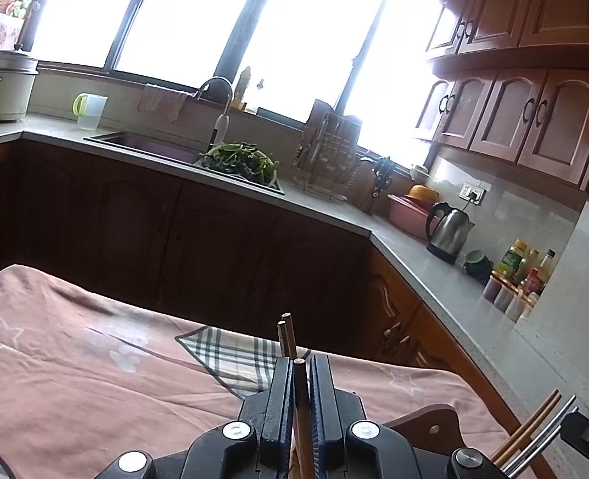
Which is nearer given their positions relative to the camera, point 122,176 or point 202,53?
point 122,176

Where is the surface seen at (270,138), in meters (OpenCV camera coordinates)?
(-0.116, -0.500, 1.619)

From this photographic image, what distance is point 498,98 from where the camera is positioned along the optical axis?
43.07 inches

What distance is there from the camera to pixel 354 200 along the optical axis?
165.0 centimetres

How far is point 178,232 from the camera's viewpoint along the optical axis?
1.17 m

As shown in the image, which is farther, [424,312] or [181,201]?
[181,201]

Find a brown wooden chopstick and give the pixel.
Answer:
(302, 430)

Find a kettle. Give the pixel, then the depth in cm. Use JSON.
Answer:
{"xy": [449, 229], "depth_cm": 132.9}

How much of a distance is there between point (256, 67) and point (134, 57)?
69.7cm

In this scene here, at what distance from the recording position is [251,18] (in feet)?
5.15

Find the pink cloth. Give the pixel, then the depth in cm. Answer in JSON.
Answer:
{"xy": [40, 369], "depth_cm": 25.3}

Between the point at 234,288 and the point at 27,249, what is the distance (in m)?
0.90

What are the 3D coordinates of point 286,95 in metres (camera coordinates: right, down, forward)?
(-0.043, -0.794, 1.748)

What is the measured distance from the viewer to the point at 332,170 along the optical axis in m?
1.54

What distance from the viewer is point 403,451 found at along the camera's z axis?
6.4cm

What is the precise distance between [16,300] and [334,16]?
6.489 feet

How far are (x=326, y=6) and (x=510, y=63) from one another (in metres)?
1.09

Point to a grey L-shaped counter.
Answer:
[430,260]

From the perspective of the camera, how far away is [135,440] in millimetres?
238

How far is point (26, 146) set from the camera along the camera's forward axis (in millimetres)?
946

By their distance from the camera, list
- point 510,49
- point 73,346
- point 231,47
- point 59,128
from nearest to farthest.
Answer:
point 73,346 < point 510,49 < point 59,128 < point 231,47
